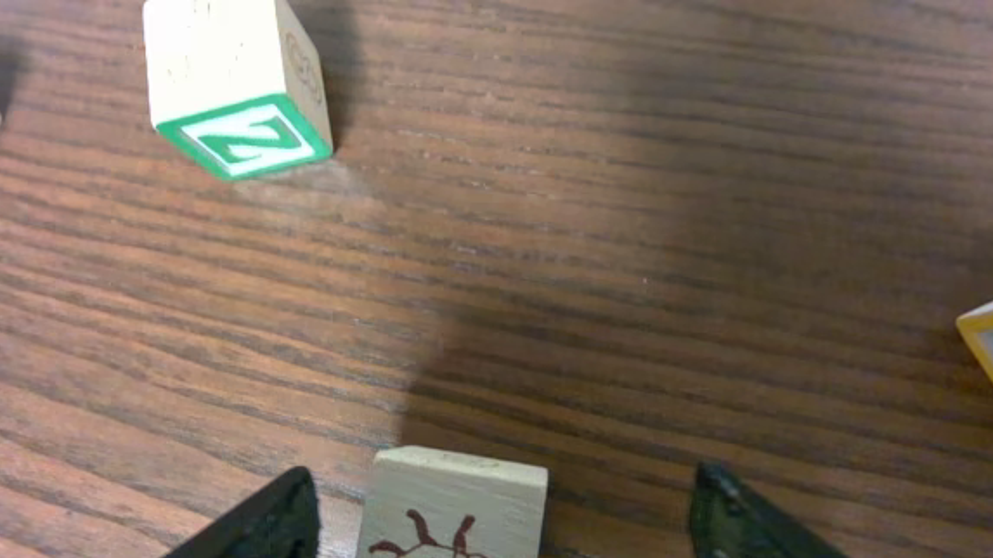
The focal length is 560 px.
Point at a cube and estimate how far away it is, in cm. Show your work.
Position in the image: (234, 68)
Edge pixels: (150, 93), (321, 80)
Size in pixels = √((321 - 150)² + (93 - 80)²) = 171 px
Real size ≈ 3.8 cm
Distance = focal length · real size / size in pixels = 560 · 3.8 / 171 = 12.4 cm
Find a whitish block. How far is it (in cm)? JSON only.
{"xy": [454, 505], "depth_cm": 9.4}
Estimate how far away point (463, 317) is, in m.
0.133
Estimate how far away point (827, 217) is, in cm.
13.0
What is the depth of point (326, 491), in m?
0.128
